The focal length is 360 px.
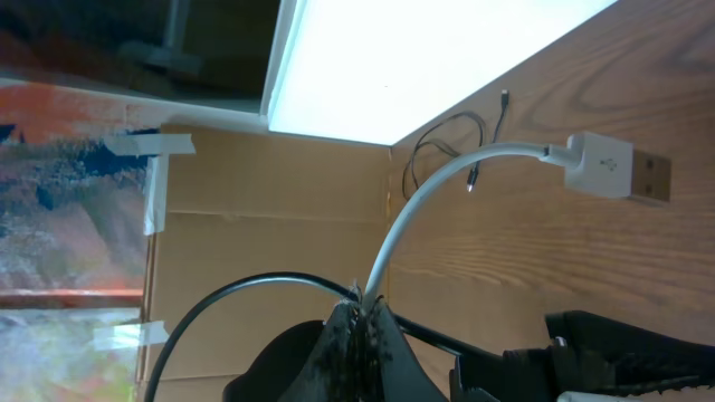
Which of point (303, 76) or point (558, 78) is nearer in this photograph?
point (558, 78)

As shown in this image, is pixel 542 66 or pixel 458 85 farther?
pixel 458 85

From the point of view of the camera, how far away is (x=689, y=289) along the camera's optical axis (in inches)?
13.37

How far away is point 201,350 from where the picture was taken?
83.3 cm

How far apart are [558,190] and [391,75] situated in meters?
0.33

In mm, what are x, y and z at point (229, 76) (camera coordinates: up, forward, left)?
(309, 911, 314)

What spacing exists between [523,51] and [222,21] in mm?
569

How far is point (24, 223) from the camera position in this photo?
0.76 m

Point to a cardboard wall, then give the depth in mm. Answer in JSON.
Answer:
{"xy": [257, 223], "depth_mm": 911}

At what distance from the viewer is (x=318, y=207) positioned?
966 mm

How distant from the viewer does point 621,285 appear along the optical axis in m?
0.40

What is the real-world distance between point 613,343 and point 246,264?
0.83 metres

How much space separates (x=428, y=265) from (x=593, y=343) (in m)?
0.64

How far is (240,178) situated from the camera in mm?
911

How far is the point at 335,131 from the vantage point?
94.0 centimetres

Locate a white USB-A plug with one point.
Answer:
(609,168)

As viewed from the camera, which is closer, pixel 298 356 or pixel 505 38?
pixel 298 356

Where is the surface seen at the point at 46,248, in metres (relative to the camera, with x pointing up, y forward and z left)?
(-0.106, 0.770, 0.660)

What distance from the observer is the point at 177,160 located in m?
0.87
